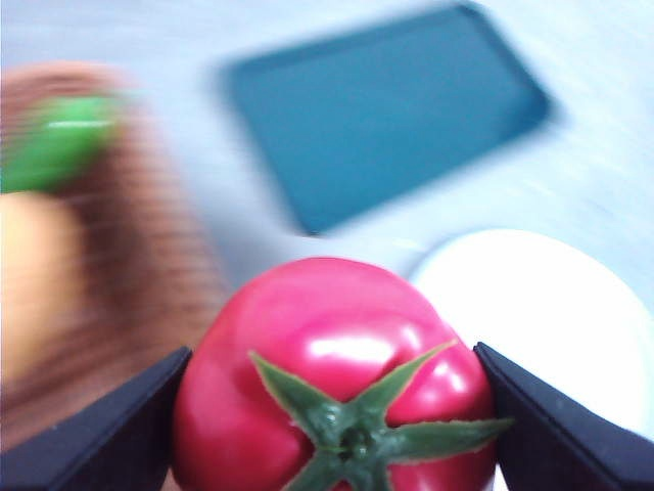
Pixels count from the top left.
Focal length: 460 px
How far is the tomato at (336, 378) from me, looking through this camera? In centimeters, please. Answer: 9.4 cm
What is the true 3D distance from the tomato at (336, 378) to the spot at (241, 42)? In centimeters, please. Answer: 35.4 cm
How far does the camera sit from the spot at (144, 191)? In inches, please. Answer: 9.7 in
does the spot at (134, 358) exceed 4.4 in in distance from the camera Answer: Yes
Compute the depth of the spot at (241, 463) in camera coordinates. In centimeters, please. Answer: 9.5 cm
